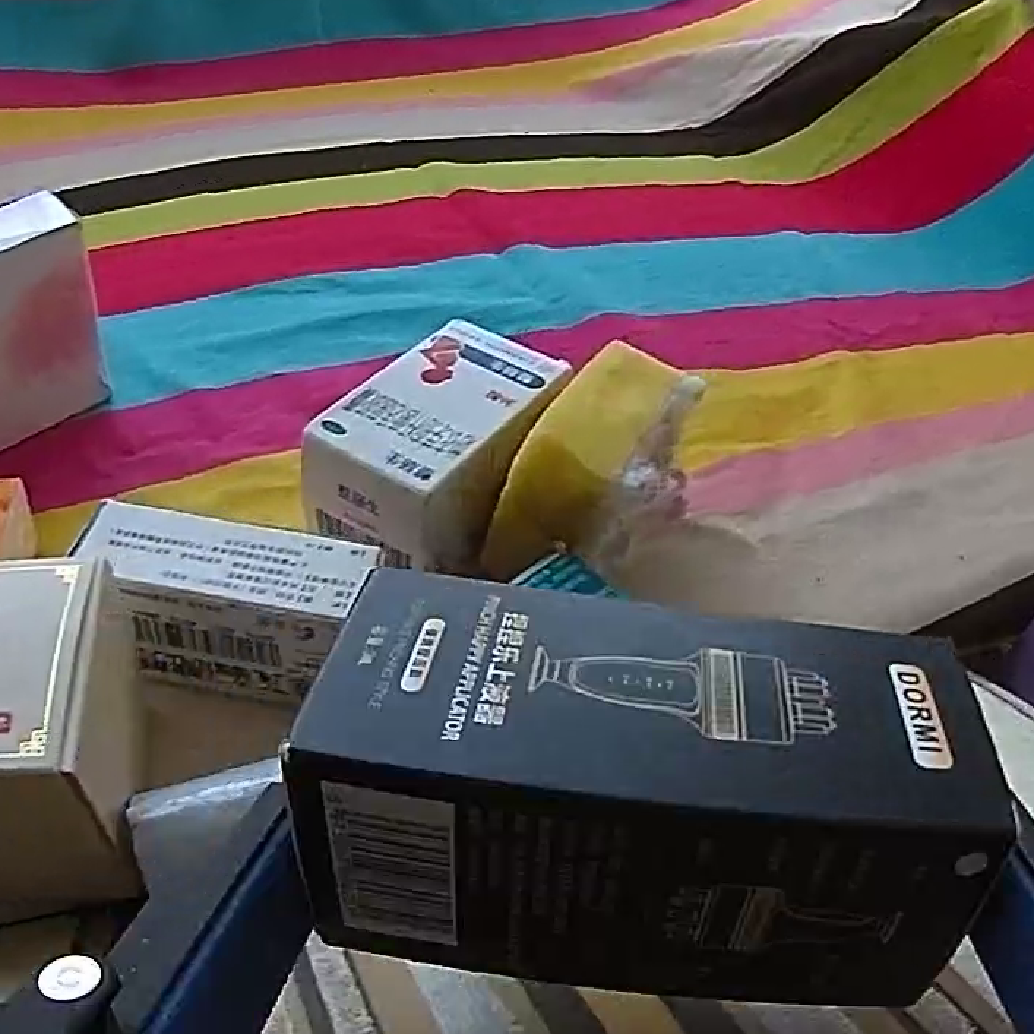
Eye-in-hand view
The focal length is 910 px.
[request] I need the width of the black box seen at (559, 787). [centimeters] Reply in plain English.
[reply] The width across the black box seen at (559, 787) works out to 4.7 centimeters.
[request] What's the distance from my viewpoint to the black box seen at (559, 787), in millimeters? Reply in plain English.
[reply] From the viewpoint of this photo, the black box seen at (559, 787) is 87 millimeters away.
